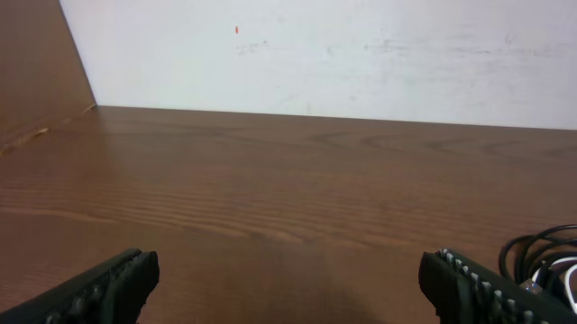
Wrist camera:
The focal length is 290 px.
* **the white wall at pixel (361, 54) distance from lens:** 54.5 centimetres.
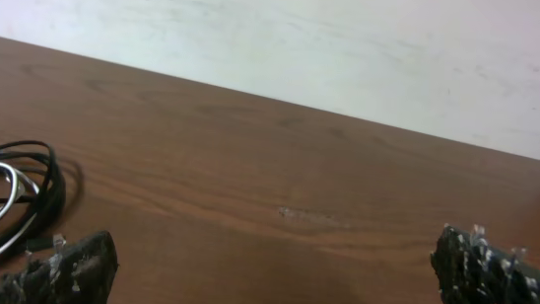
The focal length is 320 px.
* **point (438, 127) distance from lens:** 61.9 centimetres.
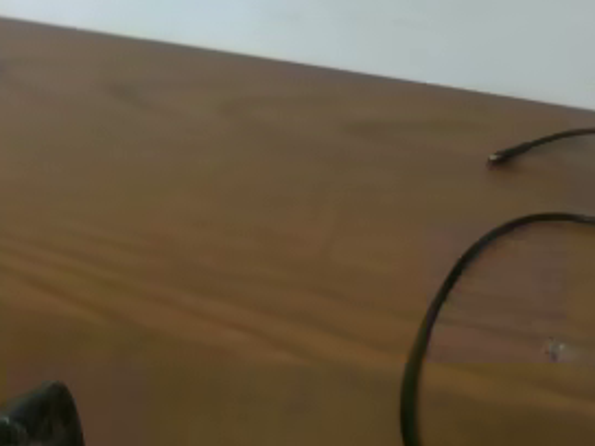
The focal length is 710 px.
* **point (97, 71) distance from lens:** 61.6 centimetres.
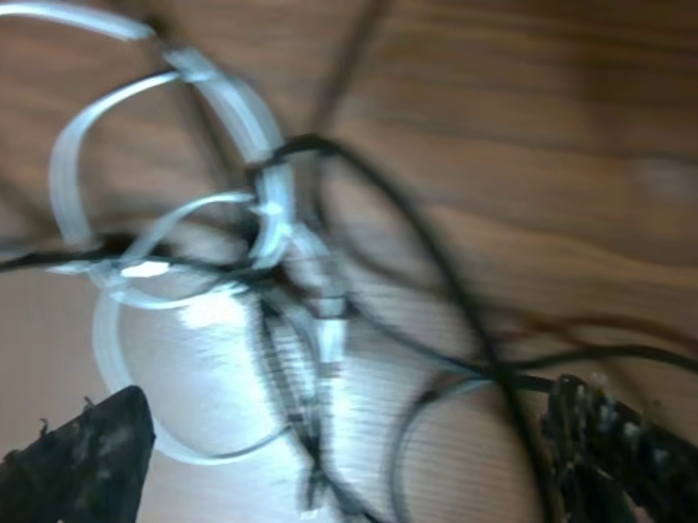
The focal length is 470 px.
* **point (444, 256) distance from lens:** 18.6 centimetres.
